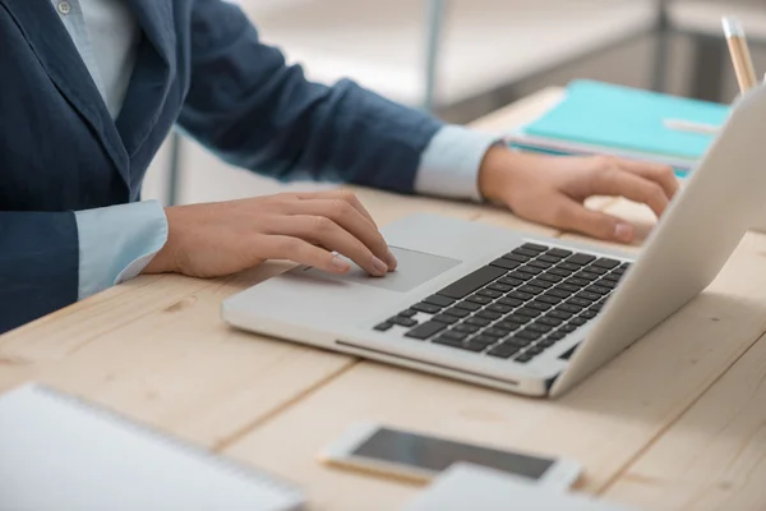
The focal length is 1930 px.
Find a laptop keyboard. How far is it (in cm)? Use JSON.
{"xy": [515, 304], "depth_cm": 133.0}
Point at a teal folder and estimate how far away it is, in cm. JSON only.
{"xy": [624, 122], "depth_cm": 186.1}
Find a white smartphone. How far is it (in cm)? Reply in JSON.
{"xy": [438, 457], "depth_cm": 113.4}
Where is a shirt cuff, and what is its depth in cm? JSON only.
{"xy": [118, 243], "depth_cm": 139.5}
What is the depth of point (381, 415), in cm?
119.2
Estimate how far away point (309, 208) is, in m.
1.42
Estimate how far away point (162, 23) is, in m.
1.59
